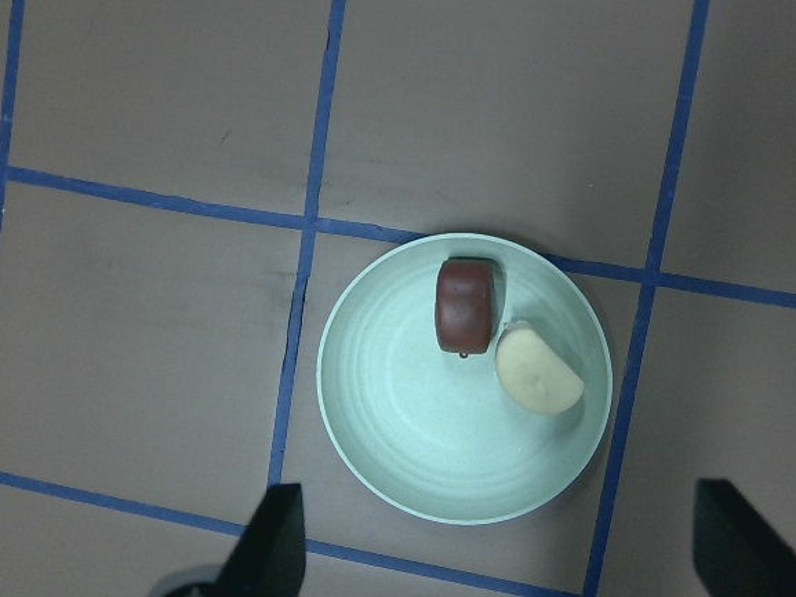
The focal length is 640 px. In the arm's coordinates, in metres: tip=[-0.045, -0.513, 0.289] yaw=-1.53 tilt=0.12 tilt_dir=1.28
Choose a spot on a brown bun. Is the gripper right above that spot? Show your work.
Brown bun: at (466, 304)
Spot straight below the gripper: (507, 327)
Gap right in the image ≈ -0.026 m
Gap up in the image ≈ 0.017 m
Image right, in the arm's axes = (cos(yaw), sin(yaw)) = (cos(-1.53), sin(-1.53)) = (0.041, -0.999)
Image up, in the arm's axes = (-sin(yaw), cos(yaw)) = (0.999, 0.041)
Move = gap right × image right + gap up × image up = -0.026 × (0.041, -0.999) + 0.017 × (0.999, 0.041) = (0.016, 0.027) m
New position = tip + move = (-0.045, -0.513) + (0.016, 0.027) = (-0.029, -0.486) m
Distance to move = √(0.016² + 0.027²) = 0.031 m
Lined up (within 0.02 m)? 0.031 ≥ 0.02, so no
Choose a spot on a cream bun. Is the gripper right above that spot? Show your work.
Cream bun: at (540, 368)
Spot straight below the gripper: (507, 327)
Gap right in the image ≈ 0.021 m
Gap up in the image ≈ -0.026 m
Image right, in the arm's axes = (cos(yaw), sin(yaw)) = (cos(-1.53), sin(-1.53)) = (0.041, -0.999)
Image up, in the arm's axes = (-sin(yaw), cos(yaw)) = (0.999, 0.041)
Move = gap right × image right + gap up × image up = 0.021 × (0.041, -0.999) + (-0.026) × (0.999, 0.041) = (-0.025, -0.022) m
New position = tip + move = (-0.045, -0.513) + (-0.025, -0.022) = (-0.070, -0.535) m
Distance to move = √((-0.025)² + (-0.022)²) = 0.033 m
Lined up (within 0.02 m)? 0.033 ≥ 0.02, so no
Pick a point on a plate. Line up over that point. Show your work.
Plate: at (402, 418)
Spot straight below the gripper: (507, 327)
Gap right in the image ≈ -0.077 m
Gap up in the image ≈ -0.072 m
Image right, in the arm's axes = (cos(yaw), sin(yaw)) = (cos(-1.53), sin(-1.53)) = (0.041, -0.999)
Image up, in the arm's axes = (-sin(yaw), cos(yaw)) = (0.999, 0.041)
Move = gap right × image right + gap up × image up = -0.077 × (0.041, -0.999) + (-0.072) × (0.999, 0.041) = (-0.075, 0.074) m
New position = tip + move = (-0.045, -0.513) + (-0.075, 0.074) = (-0.120, -0.439) m
Distance to move = √((-0.075)² + 0.074²) = 0.105 m
Lined up to begin with (within 0.02 m)? 0.105 ≥ 0.02, so no
